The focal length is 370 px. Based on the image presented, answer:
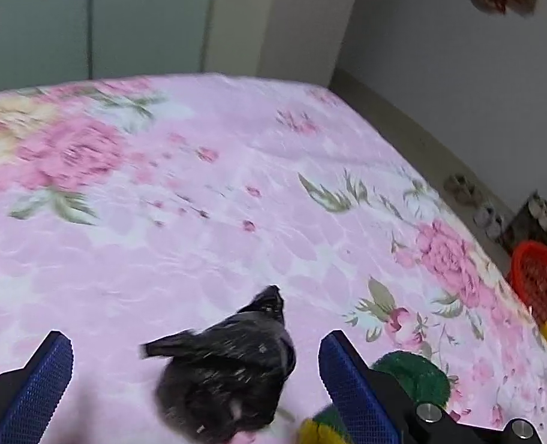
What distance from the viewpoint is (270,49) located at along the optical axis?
944 millimetres

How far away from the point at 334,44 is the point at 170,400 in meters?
1.152

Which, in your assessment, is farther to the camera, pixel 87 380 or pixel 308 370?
pixel 308 370

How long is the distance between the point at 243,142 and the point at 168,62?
95.5cm

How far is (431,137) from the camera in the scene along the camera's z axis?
6.756ft

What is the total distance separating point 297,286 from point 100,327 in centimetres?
11.1

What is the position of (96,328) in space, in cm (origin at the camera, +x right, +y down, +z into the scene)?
(-8.3, 5.2, 15.7)

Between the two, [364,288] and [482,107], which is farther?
[482,107]

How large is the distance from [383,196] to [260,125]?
0.123 m

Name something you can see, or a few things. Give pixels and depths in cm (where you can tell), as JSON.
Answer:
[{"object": "green-and-yellow scrap", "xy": [404, 377]}, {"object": "crumpled black plastic bag", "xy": [224, 383], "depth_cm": 12.2}, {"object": "pink flowered cloth", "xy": [133, 233], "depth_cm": 20.3}]

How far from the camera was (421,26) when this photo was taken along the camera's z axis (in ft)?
6.056

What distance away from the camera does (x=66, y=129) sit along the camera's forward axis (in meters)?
0.244

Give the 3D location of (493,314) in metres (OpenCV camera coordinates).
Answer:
(0.173, 0.065, 0.240)

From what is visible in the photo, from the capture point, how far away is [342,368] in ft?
0.325

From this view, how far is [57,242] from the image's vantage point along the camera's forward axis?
18.1 centimetres

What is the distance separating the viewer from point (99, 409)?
5.19 inches

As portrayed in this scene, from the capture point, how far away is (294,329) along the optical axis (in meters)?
0.192

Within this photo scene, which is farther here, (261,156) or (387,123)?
(387,123)
